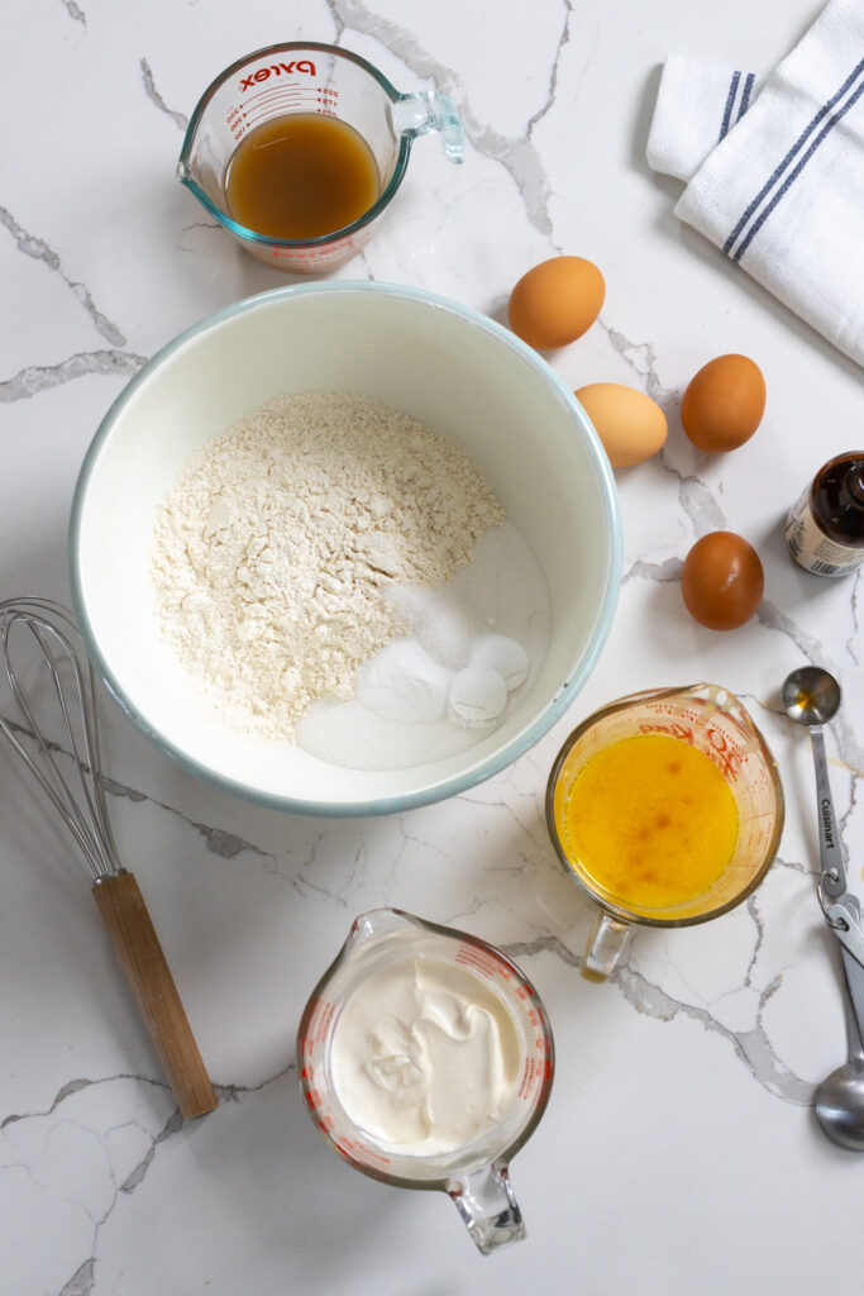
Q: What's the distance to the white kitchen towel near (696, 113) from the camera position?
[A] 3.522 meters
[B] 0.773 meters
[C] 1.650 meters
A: B
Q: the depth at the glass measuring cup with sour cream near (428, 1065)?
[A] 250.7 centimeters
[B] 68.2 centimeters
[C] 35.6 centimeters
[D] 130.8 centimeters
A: B
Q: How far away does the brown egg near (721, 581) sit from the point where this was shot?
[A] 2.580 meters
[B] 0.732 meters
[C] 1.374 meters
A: B
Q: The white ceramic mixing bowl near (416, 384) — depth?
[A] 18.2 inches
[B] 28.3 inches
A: B
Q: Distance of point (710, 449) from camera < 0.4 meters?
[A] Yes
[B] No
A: B
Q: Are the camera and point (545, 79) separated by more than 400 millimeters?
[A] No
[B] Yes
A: B
